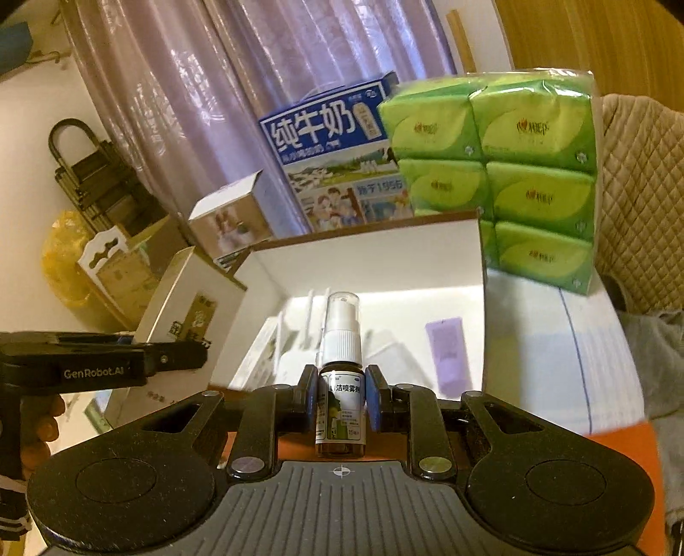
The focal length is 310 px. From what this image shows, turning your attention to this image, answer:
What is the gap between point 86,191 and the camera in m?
1.329

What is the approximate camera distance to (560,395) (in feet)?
0.845

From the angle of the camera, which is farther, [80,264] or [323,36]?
[80,264]

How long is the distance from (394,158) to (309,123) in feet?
0.469

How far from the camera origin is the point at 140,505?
0.128 ft

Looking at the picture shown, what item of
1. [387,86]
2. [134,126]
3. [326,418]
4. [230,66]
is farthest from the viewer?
[134,126]

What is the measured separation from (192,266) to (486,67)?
2.506 feet

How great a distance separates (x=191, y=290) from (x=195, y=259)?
2.4 cm

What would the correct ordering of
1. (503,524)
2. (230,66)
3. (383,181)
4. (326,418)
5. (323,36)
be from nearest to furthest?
(503,524), (326,418), (383,181), (323,36), (230,66)

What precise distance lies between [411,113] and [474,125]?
0.267ft

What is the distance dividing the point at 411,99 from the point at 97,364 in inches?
15.34

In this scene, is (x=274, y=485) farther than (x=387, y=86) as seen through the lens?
No

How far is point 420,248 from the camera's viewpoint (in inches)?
15.58

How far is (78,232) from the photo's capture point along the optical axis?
1.196 m

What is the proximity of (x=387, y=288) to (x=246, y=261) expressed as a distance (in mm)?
220

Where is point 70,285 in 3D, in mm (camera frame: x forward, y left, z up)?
(1167, 1343, 55)

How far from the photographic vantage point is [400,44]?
3.193 feet

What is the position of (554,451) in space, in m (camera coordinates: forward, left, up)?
(0.053, -0.048, -0.035)

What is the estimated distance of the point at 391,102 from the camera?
344 millimetres

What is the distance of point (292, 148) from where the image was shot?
0.490 m

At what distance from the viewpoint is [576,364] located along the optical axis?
0.893 feet

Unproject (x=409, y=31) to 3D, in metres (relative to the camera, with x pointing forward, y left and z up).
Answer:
(0.930, -0.272, 1.051)
